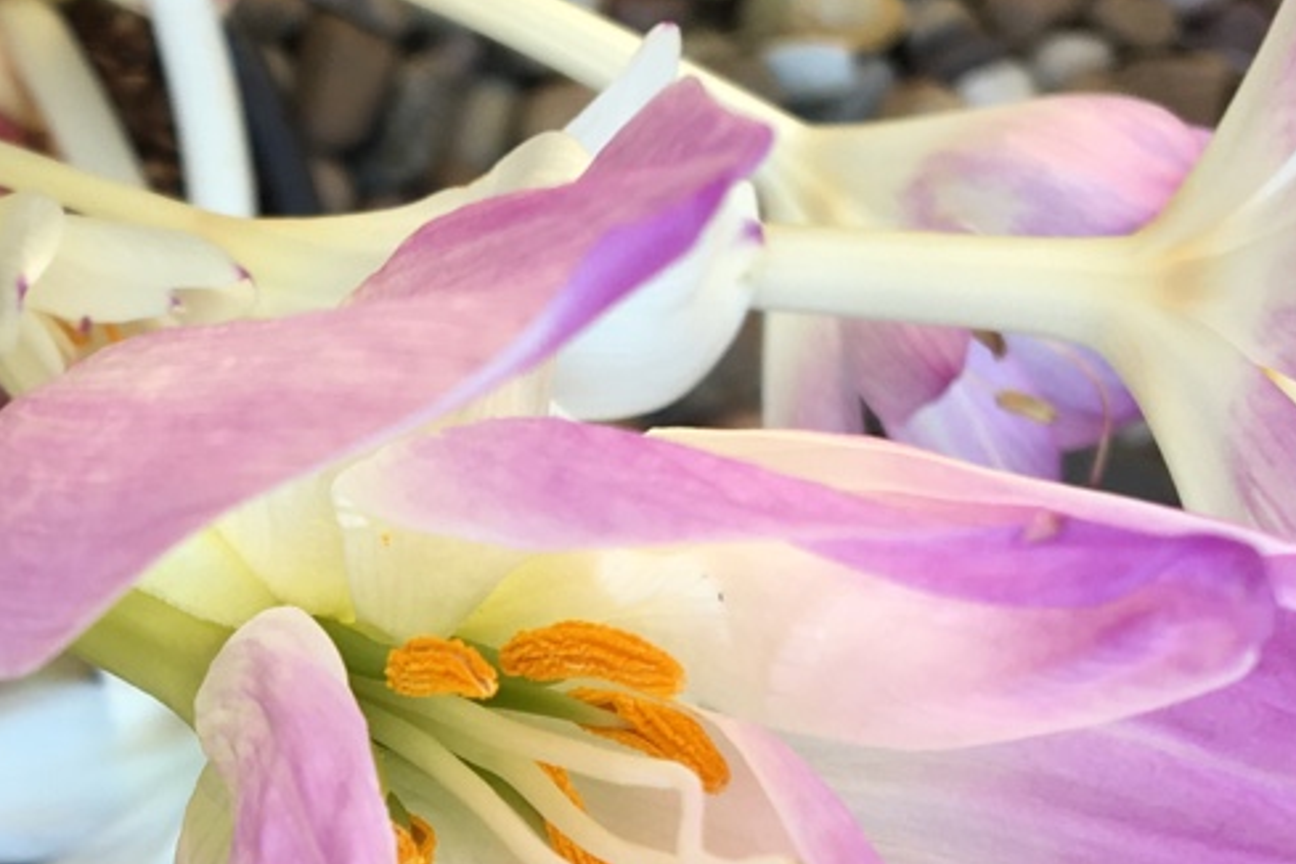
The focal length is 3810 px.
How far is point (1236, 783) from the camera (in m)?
0.262
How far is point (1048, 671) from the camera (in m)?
0.243
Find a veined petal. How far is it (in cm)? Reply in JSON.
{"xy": [838, 573], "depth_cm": 26.2}
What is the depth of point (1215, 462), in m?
0.296
